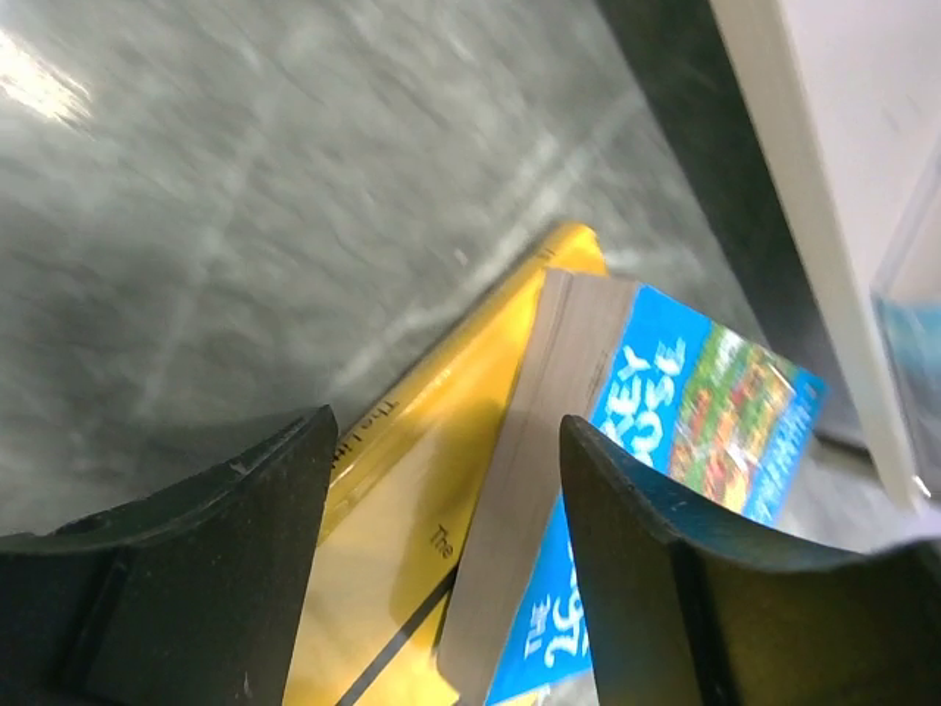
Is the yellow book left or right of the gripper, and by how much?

left by 11 mm

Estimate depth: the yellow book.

161 mm

